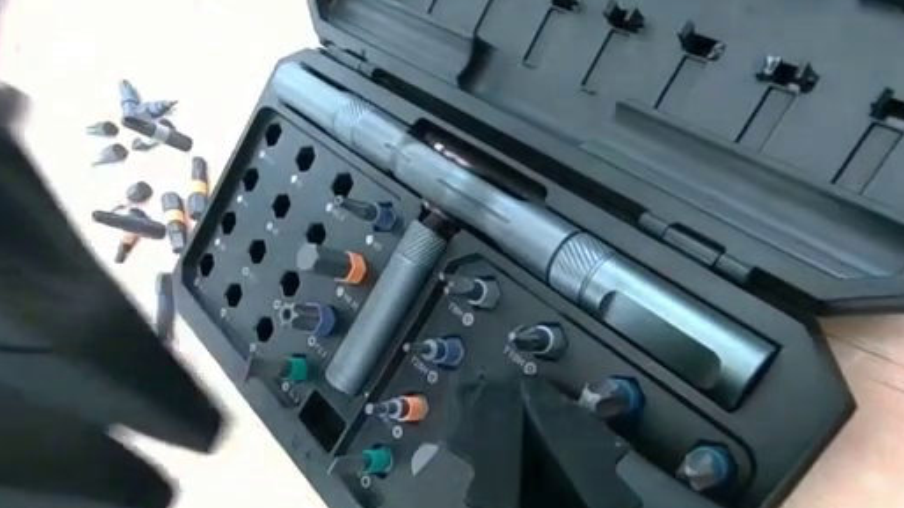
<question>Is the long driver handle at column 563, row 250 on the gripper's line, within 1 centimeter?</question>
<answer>No.</answer>
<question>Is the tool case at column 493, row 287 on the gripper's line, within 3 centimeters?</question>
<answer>Yes.</answer>
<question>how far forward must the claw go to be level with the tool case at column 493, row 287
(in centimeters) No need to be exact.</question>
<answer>Something like 2 centimeters.</answer>
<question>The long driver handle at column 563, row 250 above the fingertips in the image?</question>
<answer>Yes.</answer>
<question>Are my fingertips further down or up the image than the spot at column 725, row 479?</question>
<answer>The fingertips are further up in the image.</answer>
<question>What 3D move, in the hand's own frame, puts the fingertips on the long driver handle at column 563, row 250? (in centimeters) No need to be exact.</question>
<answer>Shift 1 centimeter right, 3 centimeters up and 1 centimeter forward.</answer>
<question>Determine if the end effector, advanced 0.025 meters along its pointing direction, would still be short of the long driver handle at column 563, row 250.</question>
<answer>No.</answer>
